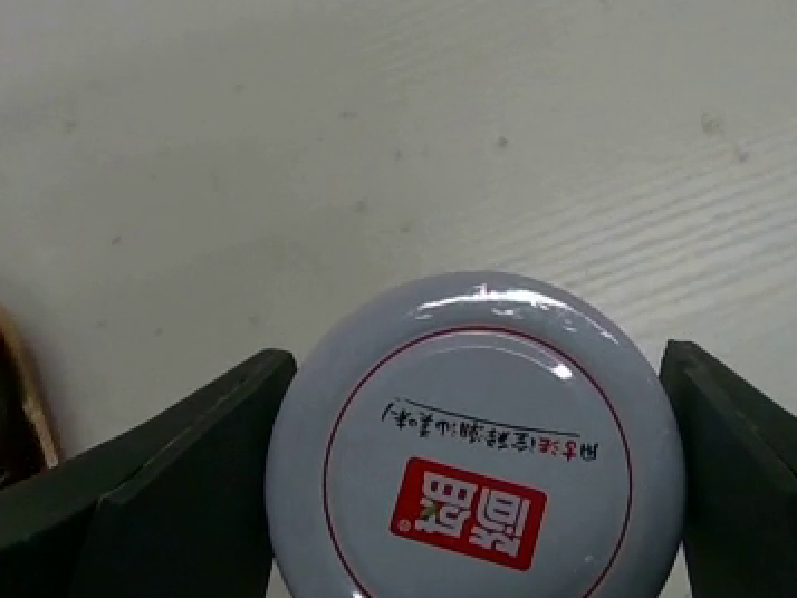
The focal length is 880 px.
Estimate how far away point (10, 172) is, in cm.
26.4
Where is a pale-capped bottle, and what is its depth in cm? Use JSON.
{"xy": [476, 480], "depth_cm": 12.3}
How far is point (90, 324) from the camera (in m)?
0.251
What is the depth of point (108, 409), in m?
0.245
